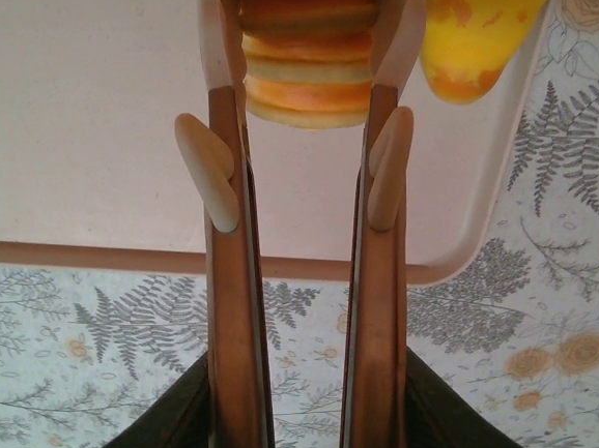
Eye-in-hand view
Tell me the distance from the viewpoint to the spot at (183, 25). (Unit: inches)
7.6
Roughly how far is the spot at (274, 183) from the spot at (489, 406) in the actual scene? (Unit: inches)
9.6
Find the distance between the spot at (562, 262) and the camera. (Unit: inches)
10.1
